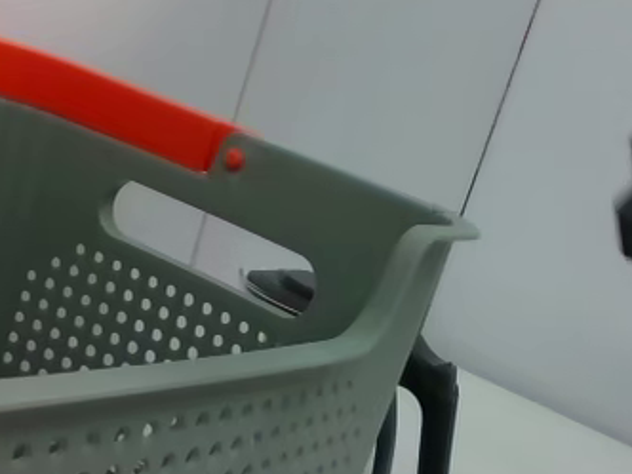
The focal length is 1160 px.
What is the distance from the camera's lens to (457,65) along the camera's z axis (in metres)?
0.902

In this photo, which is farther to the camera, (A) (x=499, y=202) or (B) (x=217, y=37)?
(A) (x=499, y=202)

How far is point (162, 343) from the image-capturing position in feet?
1.592

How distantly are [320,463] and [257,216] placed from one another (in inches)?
5.17

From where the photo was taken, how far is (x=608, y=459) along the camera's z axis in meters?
0.879

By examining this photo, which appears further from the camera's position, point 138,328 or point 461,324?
point 461,324

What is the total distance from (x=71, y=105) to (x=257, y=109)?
21.5 centimetres

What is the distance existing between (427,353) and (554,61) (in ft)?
1.621

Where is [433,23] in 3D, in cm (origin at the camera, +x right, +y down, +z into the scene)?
(8.4, -15.3, 84.8)

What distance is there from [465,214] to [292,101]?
12.72 inches

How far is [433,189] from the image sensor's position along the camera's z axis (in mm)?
945

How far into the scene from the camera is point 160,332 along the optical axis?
487 millimetres

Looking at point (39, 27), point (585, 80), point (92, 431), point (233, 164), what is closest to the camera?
point (92, 431)

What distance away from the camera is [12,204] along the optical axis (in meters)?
0.510

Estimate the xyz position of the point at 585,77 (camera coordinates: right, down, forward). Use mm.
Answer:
(220, -130, 965)

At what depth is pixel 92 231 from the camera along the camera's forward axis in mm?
502

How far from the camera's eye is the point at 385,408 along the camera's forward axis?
39.7 centimetres

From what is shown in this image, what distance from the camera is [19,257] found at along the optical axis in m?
0.513

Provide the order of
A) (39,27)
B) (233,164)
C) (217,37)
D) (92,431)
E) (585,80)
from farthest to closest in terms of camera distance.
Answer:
(585,80) > (217,37) > (39,27) > (233,164) > (92,431)

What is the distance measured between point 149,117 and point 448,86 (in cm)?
45.0

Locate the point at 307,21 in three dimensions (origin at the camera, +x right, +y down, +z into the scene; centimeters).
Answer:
(-0.5, -13.1, 71.8)

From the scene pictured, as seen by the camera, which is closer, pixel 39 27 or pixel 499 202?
pixel 39 27

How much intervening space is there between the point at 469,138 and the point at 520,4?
11.2 cm
